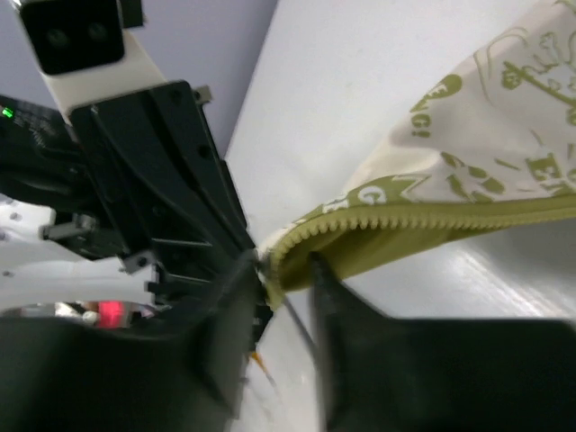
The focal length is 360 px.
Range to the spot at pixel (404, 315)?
313 millimetres.
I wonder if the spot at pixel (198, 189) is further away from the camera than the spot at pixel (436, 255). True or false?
False.
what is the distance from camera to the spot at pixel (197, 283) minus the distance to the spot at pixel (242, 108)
-492 millimetres.
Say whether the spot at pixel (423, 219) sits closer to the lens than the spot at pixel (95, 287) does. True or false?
True.
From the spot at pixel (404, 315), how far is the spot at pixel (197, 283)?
204 millimetres.
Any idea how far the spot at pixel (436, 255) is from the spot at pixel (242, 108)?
503 millimetres.
